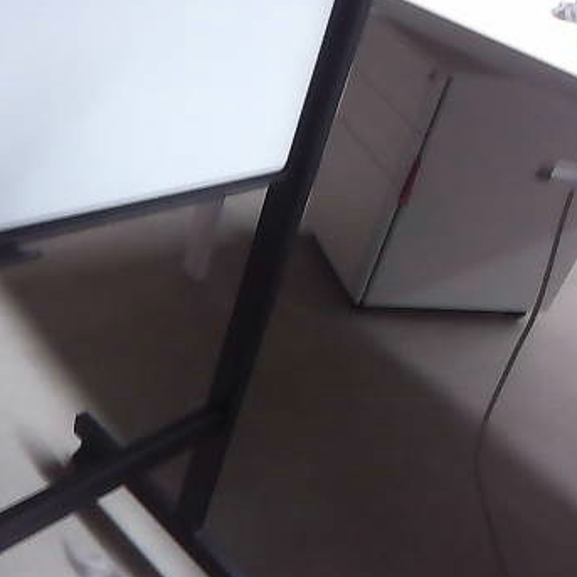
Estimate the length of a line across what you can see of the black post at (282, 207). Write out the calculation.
Physical size ≈ 4.3 cm
Endpoints: (264, 201), (302, 214)
Size in the image = √((302 − 264)² + (214 − 201)²) = 40 px
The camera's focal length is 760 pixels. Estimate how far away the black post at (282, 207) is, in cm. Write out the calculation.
Distance from the camera = focal length × physical size / size in the image = 760 × 4.3 / 40 = 81.7 cm
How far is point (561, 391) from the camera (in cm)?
173.8
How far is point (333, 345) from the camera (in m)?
1.710
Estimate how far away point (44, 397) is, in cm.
142.0
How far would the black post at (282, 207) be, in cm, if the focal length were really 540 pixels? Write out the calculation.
Distance from the camera = focal length × physical size / size in the image = 540 × 4.3 / 40 = 58.0 cm
